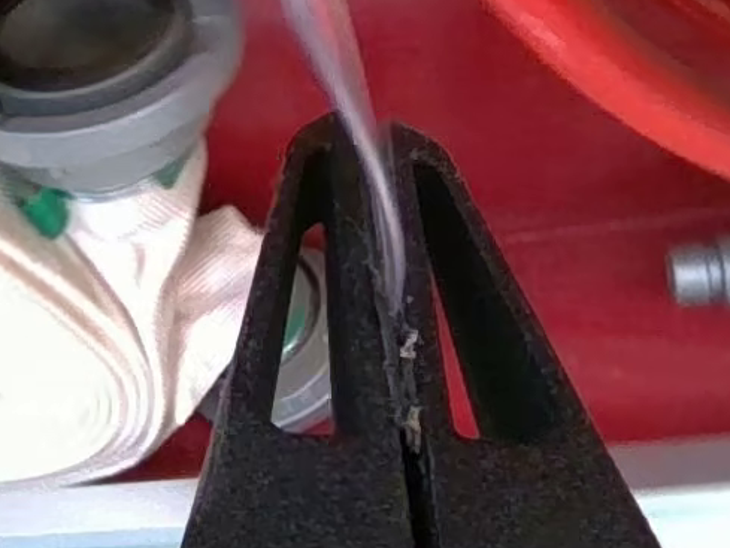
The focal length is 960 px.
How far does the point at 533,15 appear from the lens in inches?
9.01

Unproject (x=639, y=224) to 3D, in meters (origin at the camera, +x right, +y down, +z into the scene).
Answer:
(0.148, -0.027, 0.537)

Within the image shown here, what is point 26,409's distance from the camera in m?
0.416

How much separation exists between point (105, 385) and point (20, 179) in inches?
4.35

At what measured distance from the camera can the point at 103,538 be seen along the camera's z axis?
44.2 centimetres

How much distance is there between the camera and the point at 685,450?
40.5 cm

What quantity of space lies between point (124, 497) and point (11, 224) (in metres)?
0.172

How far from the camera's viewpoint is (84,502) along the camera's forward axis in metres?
0.450

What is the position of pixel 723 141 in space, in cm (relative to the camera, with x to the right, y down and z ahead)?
(9.6, -3.6, 26.4)

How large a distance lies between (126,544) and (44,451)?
56 millimetres

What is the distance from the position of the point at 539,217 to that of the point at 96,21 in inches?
11.53

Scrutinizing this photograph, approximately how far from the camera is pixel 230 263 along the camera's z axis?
18.06 inches

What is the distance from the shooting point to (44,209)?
0.332m

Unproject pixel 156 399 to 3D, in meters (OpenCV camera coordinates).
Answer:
(-0.093, 0.055, 0.427)

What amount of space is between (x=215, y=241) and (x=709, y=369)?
0.812 ft

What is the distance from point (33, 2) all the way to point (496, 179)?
0.260m

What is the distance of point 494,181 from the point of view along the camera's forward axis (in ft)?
1.653

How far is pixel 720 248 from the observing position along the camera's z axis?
17.30 inches
